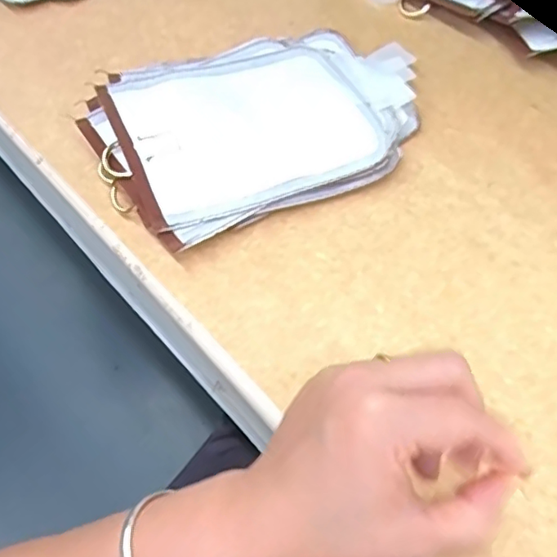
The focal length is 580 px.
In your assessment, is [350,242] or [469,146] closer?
[350,242]

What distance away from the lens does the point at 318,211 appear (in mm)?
410

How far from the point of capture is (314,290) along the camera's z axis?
38.0 centimetres

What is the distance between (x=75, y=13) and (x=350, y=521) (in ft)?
1.614

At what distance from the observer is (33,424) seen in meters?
1.382

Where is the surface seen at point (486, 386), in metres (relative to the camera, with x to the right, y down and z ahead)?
(0.125, 0.065, 0.348)

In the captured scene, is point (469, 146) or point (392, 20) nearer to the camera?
point (469, 146)

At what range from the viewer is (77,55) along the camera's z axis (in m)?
0.484

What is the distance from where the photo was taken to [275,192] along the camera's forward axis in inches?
15.80

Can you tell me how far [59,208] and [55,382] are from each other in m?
1.005

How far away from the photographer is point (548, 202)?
1.346 ft

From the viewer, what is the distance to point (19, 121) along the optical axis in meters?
0.453

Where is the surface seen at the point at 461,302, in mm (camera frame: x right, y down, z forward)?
(119, 16, 376)

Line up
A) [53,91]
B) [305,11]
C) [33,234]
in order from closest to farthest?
[53,91]
[305,11]
[33,234]

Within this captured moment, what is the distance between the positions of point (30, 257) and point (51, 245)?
5.8 cm

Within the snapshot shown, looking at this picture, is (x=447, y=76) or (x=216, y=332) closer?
(x=216, y=332)

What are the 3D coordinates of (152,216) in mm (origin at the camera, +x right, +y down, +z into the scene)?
(-83, -41, 382)

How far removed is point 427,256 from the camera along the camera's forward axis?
0.392 metres

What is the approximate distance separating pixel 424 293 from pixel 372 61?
0.674 ft

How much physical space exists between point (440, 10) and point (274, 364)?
348 millimetres

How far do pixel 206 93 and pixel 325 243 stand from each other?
0.477ft

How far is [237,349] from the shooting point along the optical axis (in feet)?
1.177

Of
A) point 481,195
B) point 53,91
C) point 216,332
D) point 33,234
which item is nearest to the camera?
point 216,332
